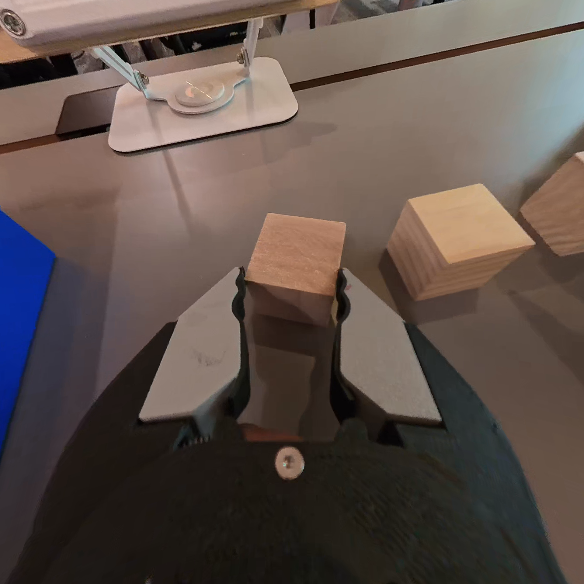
What's the range from the camera to pixel (160, 126)?
Options: 7 inches | 11 inches | 18 inches | 27 inches
-> 11 inches
the camera and pixel (9, 154) more than 6 inches apart?
Options: No | Yes
-> Yes
From this vantage point, how far off is pixel (92, 304)?
Options: 5 inches | 8 inches | 11 inches
-> 8 inches
